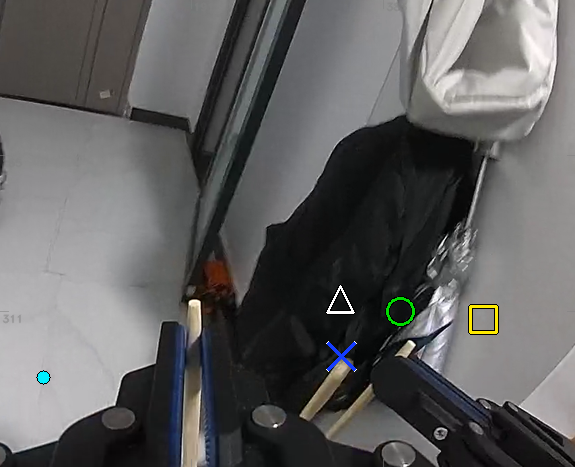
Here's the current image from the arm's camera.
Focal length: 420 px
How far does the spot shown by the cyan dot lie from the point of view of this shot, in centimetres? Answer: 73.2
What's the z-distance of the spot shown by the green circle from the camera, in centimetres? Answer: 46.7
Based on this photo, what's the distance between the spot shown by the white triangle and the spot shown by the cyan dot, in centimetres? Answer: 67.1
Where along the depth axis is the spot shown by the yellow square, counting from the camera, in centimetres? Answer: 44.7
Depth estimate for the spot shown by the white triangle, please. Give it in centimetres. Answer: 45.9
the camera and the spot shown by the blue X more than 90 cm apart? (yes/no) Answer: no
